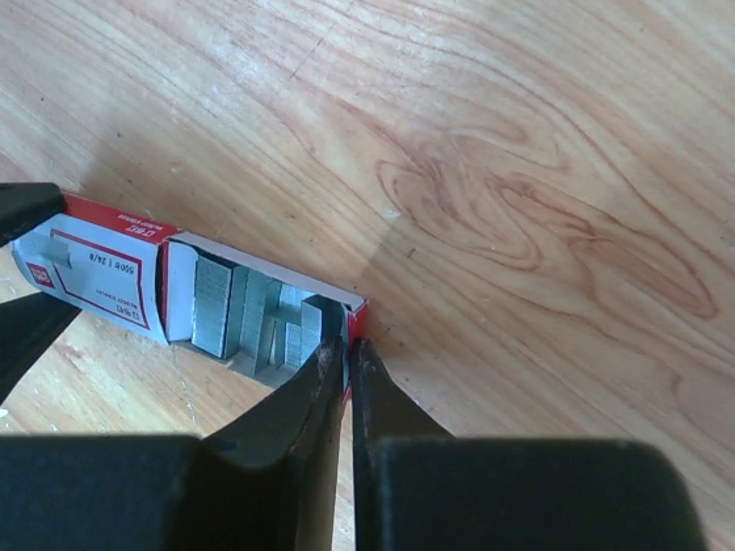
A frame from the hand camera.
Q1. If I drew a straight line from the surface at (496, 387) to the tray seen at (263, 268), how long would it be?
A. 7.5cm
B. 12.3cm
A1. A. 7.5cm

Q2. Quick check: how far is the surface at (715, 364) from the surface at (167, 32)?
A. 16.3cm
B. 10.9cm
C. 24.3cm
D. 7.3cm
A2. A. 16.3cm

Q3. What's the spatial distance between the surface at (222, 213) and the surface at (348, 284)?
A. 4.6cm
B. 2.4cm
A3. A. 4.6cm

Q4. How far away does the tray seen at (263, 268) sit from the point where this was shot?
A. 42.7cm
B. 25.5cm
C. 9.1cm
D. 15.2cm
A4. D. 15.2cm

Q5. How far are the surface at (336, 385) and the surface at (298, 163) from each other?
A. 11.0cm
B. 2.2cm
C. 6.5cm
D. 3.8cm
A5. C. 6.5cm

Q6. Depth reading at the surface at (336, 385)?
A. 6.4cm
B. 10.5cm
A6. B. 10.5cm

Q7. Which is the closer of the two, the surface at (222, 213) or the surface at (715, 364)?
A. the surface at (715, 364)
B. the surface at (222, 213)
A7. A. the surface at (715, 364)

